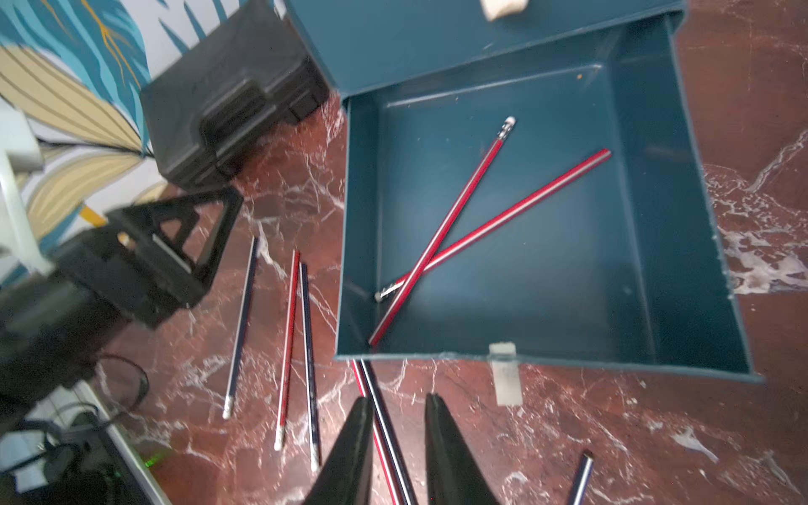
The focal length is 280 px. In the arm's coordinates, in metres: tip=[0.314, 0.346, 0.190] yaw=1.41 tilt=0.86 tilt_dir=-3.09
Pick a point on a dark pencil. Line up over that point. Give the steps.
Dark pencil: pixel (371, 384)
Spot straight below the gripper: (444, 384)
Gap right in the image ≈ -0.068 m
Gap up in the image ≈ -0.001 m
Image right, in the arm's axes = (cos(yaw), sin(yaw)) = (cos(1.41), sin(1.41)) = (0.160, 0.987)
Image up, in the arm's axes = (-sin(yaw), cos(yaw)) = (-0.987, 0.160)
Move = gap right × image right + gap up × image up = -0.068 × (0.160, 0.987) + (-0.001) × (-0.987, 0.160) = (-0.010, -0.067) m
Target = tip + move = (0.314, 0.346) + (-0.010, -0.067) = (0.304, 0.279) m
Distance to move = √((-0.010)² + (-0.067)²) = 0.068 m
Lined up before the move (within 0.02 m)? 0.068 ≥ 0.02, so no
